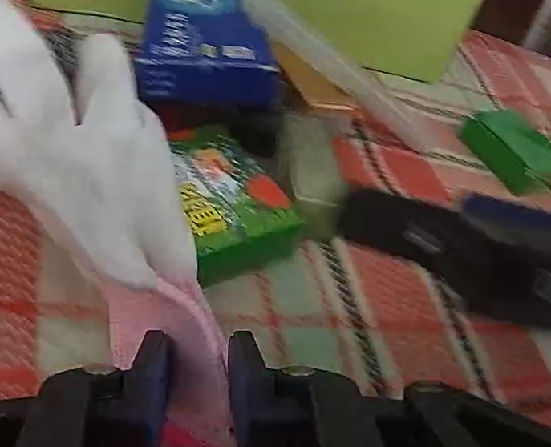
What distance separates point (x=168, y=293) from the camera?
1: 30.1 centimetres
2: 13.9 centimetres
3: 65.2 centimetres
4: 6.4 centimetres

2

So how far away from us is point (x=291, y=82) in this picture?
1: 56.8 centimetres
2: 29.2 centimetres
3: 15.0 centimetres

2

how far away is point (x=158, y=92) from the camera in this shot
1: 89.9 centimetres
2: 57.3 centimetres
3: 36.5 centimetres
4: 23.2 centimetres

4

